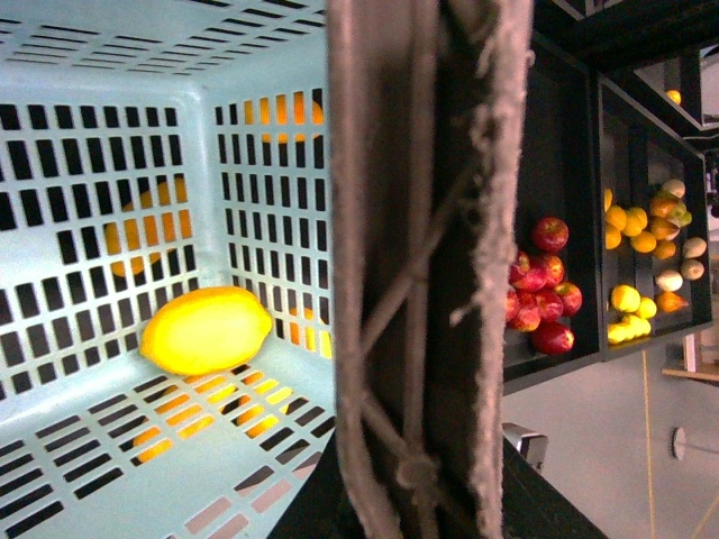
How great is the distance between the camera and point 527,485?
0.214ft

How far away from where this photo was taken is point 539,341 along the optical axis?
3.192 ft

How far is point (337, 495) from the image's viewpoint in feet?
0.208

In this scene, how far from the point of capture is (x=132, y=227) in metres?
0.139

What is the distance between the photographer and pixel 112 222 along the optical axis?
0.441 feet

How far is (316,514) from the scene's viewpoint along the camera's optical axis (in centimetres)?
6.0

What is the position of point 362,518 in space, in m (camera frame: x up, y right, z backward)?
(-0.031, 0.000, -0.057)

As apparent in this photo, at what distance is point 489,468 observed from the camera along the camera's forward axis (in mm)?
52

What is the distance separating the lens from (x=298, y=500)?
63 millimetres

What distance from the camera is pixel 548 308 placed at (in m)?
0.966
